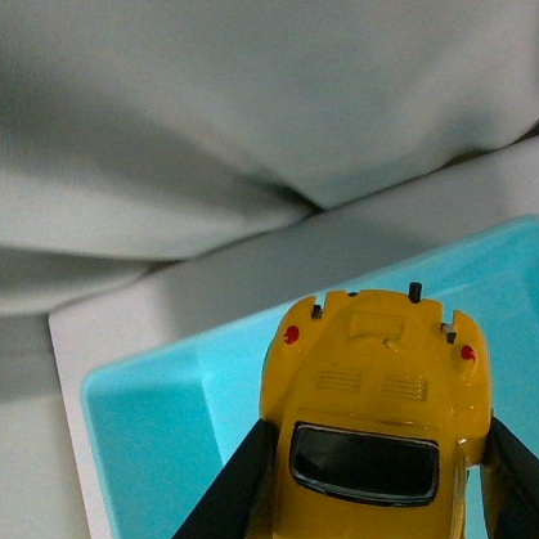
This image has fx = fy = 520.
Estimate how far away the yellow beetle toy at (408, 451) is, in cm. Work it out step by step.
Real size ≈ 3.5 cm
Opposite edges: (277, 451), (481, 451)
Apparent size = 481 − 277 = 204 px
Distance = focal length × real size ÷ apparent size = 520 × 3.5 ÷ 204 = 8.9 cm
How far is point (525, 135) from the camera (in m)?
0.30
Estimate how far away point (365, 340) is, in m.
0.09
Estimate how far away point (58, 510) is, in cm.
39.1
